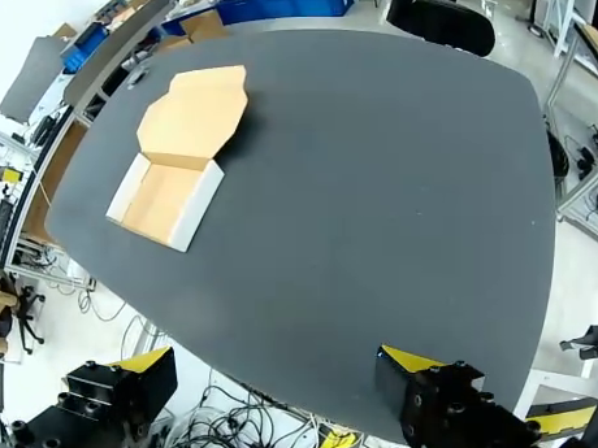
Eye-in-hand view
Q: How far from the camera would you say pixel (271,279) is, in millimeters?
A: The depth is 336 mm.
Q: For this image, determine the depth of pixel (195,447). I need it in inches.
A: Depth: 31.0 in.
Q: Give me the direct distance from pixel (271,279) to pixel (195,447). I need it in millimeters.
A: approx 1029 mm
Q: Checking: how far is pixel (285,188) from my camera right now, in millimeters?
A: About 380 mm from the camera.
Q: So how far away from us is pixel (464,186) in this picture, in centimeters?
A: Pixel (464,186) sits about 31.8 cm away.
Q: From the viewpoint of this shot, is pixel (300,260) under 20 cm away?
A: No
